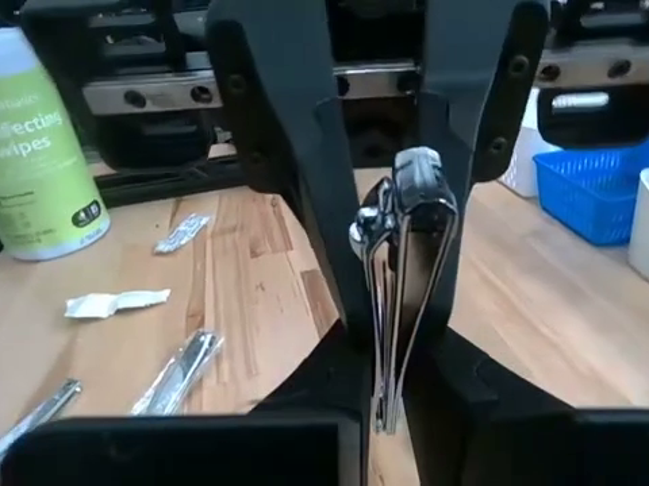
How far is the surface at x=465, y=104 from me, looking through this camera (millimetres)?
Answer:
97 millimetres
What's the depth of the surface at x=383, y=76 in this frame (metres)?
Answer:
0.126 metres
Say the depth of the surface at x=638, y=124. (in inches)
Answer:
5.5 inches
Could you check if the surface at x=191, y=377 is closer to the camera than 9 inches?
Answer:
no
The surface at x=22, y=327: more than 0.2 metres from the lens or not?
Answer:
yes
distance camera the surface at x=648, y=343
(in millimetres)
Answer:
300 millimetres
